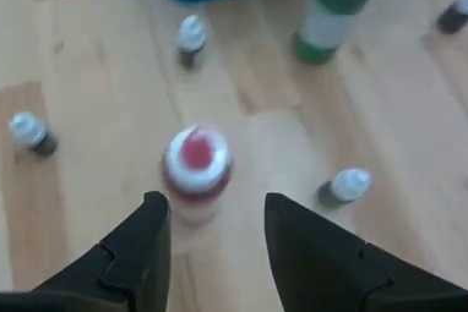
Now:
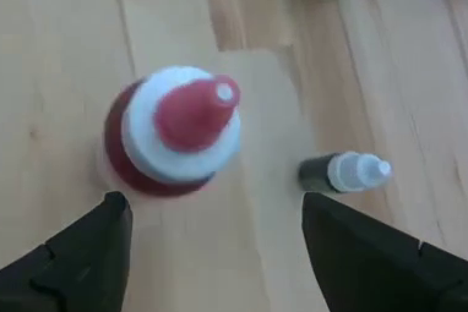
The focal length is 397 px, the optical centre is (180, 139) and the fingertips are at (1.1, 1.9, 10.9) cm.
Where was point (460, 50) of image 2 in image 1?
[449, 82]
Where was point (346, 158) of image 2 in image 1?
[340, 175]
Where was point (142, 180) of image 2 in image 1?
[181, 197]
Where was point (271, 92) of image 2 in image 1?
[288, 139]
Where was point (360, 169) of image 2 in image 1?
[349, 180]
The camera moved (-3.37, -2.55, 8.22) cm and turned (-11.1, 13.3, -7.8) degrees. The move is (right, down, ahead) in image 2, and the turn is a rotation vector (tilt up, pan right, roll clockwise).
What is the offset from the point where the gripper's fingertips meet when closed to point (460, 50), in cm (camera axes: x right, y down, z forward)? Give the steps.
In image 1: (449, 82)
Lens distortion: small
Corrected for the turn = (449, 82) rotated by (11.1, -13.3, 7.8) degrees = (347, 41)
Disparity in x = 347 - 460 = -113 px
Pixels from centre = 347 - 180 = 167 px
Depth = (focal length * move right - pixels from centre * move ahead) / disparity = (397 * (-3.37) - 167 * 8.22) / (-113) = (-1337.89 - 1372.74) / (-113) = -2710.63 / (-113) = 24.0 cm
Right of the camera ≈ 17.1 cm
Down from the camera ≈ -5.4 cm
Offset = (right, down, depth) - fingertips = (17.1, -5.4, 24.0) - (1.1, 1.9, 10.9) = (16.0, -7.3, 13.1) cm
Between the fingers? no
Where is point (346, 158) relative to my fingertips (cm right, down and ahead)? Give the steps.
In image 1: (340, 175)
Lens distortion: small
Corrected for the turn = (340, 175) rotated by (11.1, -13.3, 7.8) degrees = (239, 112)
Disparity in x = 239 - 346 = -107 px
Pixels from centre = 239 - 180 = 59 px
Depth = (focal length * move right - pixels from centre * move ahead) / disparity = (397 * (-3.37) - 59 * 8.22) / (-107) = (-1337.89 - 484.98) / (-107) = -1822.87 / (-107) = 17.0 cm
Right of the camera = (x - centre x) * depth / focal length = (346 - 180) * 17.0 / 397 = 7.1 cm
Down from the camera = (y - centre y) * depth / focal length = (158 - 139) * 17.0 / 397 = 0.8 cm
Offset = (right, down, depth) - fingertips = (7.1, 0.8, 17.0) - (1.1, 1.9, 10.9) = (6.0, -1.1, 6.1) cm
Between the fingers? no
